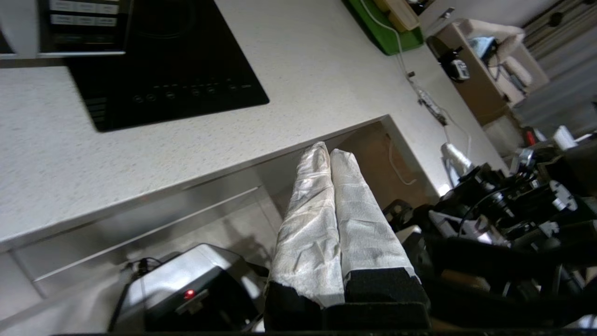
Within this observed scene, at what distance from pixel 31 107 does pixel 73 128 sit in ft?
0.160

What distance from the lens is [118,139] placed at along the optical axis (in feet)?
1.373

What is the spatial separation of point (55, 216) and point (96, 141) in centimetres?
10.7

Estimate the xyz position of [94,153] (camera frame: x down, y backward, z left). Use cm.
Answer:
(-2.2, -39.5, 26.7)

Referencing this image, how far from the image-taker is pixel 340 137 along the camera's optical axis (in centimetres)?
75.2

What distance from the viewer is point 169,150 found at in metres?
0.454

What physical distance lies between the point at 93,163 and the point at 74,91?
10.8 cm

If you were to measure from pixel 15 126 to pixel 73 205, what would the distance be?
11.5 cm

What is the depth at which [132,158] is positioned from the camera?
0.419m

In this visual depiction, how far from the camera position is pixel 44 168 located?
14.09 inches

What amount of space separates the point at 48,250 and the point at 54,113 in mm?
191

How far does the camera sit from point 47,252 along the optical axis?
16.76 inches

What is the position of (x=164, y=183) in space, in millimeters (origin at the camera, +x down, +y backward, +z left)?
(17, -429, 191)

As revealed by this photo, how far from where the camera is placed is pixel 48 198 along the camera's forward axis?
0.349 meters

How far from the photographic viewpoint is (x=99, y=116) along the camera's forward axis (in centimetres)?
41.5

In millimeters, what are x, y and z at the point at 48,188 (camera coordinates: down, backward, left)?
(20, -353, 293)

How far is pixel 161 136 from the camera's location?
1.495 feet

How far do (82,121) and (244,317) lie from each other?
822 millimetres
